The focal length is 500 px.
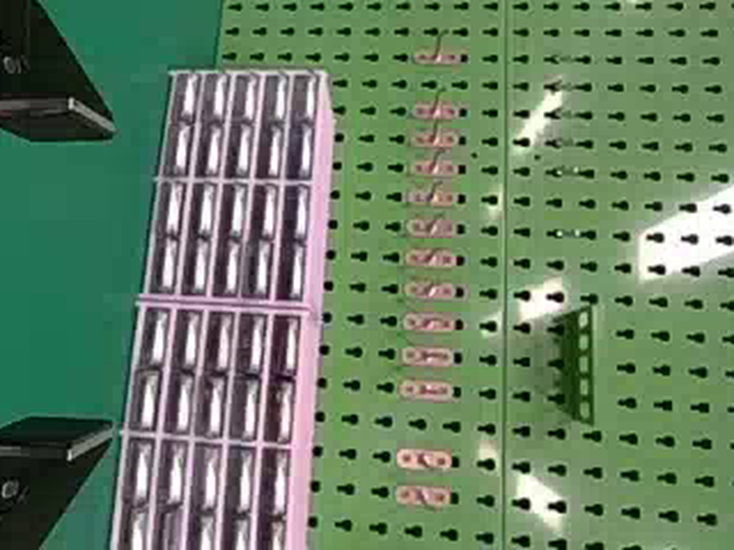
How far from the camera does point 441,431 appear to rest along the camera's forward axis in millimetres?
724

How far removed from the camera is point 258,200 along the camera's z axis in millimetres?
643

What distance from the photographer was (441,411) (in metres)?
0.73

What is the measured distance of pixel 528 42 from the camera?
84.6cm

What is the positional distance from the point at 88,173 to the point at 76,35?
0.441ft

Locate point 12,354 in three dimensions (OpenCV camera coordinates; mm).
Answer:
(-304, 68, 402)

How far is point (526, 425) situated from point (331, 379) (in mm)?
289

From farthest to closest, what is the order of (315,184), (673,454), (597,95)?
(597,95) > (673,454) > (315,184)

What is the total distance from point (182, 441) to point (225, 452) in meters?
0.06

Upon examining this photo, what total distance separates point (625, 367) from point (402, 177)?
0.44 m

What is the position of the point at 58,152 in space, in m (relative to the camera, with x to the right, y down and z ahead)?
(-0.295, -0.118, 0.453)

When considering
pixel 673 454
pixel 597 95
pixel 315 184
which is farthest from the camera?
pixel 597 95

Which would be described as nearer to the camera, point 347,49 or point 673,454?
point 673,454

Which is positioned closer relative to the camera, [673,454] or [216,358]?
[216,358]

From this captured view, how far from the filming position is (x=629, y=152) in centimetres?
80.4

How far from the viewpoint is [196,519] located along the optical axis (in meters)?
0.56

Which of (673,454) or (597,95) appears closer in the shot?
(673,454)

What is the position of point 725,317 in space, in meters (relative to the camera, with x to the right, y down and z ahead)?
(0.521, 0.062, 0.750)

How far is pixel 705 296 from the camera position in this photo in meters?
0.76

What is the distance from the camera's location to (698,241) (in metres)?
0.78

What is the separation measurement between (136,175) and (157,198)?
0.05m

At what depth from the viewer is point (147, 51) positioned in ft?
2.02

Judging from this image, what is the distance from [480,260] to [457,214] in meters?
0.08
